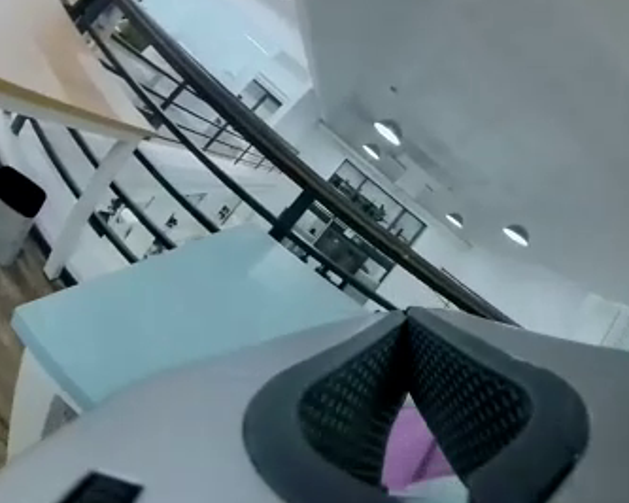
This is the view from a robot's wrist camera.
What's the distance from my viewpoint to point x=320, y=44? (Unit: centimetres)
~336.4 cm.
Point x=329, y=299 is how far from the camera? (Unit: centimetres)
~93.3 cm.
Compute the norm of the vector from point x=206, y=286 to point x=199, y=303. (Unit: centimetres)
~5.6 cm.
